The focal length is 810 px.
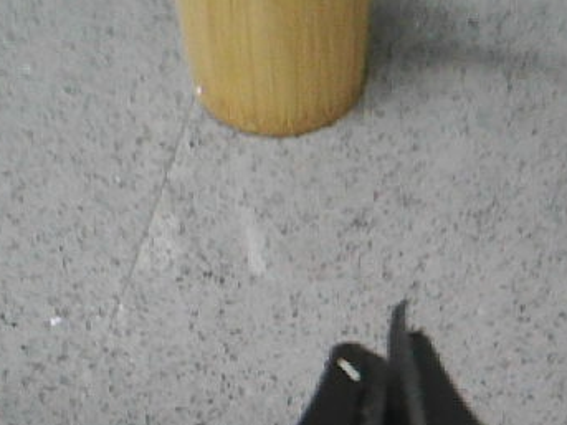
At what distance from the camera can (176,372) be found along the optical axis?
0.982 ft

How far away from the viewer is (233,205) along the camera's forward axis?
339mm

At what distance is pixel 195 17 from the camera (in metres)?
0.320

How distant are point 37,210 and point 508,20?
0.237 metres

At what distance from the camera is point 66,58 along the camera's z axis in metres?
0.392

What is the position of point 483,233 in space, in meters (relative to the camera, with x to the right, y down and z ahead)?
(0.081, 0.009, 0.326)

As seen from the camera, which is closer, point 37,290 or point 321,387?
point 321,387

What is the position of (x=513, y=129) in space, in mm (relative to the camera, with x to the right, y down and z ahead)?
(103, -37, 356)

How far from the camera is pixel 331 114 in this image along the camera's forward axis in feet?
1.168

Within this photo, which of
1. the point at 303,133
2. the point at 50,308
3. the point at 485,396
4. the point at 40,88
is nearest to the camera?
the point at 485,396

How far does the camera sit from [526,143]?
351mm

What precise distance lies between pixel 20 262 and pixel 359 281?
0.131m

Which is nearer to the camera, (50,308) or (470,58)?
(50,308)

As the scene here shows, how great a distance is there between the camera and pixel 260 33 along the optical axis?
30.9 cm

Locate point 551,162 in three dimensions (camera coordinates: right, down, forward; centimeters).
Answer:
(11.6, -2.1, 34.4)

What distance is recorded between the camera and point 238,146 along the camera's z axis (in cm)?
35.8

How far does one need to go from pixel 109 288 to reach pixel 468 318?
0.137m

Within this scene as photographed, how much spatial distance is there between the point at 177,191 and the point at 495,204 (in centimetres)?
13.3

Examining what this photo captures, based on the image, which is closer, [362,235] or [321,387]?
[321,387]

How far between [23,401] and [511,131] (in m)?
0.223

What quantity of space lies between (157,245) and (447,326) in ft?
0.387

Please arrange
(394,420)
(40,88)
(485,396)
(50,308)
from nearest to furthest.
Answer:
(394,420)
(485,396)
(50,308)
(40,88)

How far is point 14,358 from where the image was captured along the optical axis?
307 mm
